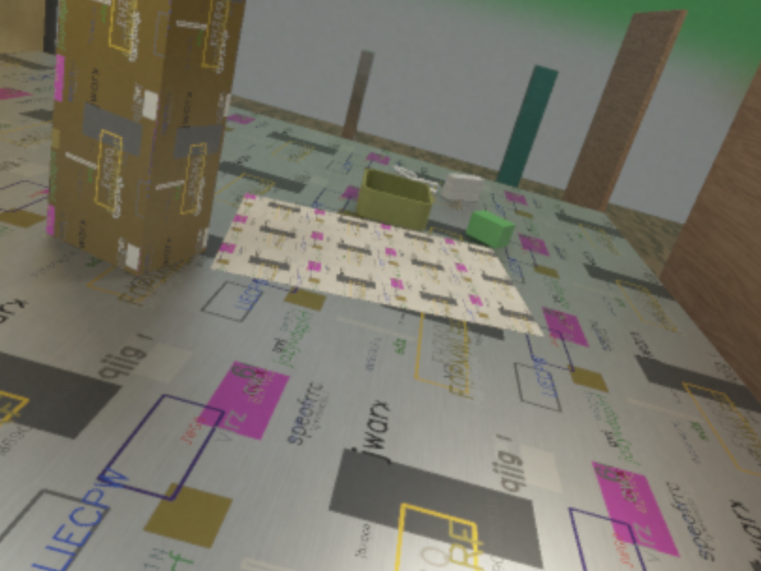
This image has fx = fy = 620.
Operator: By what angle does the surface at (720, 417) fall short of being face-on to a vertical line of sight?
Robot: 0 degrees
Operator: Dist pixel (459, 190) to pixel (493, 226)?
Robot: 171 millimetres
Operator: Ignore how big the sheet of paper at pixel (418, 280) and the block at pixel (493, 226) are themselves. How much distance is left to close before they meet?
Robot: 9 millimetres
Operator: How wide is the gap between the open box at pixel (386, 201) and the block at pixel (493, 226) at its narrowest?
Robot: 54 millimetres
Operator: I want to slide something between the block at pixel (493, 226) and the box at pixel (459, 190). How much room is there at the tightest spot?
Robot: 120 millimetres
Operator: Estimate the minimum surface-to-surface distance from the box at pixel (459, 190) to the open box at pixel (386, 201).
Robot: 92 millimetres
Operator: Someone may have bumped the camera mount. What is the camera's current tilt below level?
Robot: 24 degrees
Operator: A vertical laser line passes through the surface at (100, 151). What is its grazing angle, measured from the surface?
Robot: 0 degrees
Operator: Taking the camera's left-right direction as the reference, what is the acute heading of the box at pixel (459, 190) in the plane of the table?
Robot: 32 degrees
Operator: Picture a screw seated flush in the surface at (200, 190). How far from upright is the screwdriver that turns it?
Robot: 90 degrees
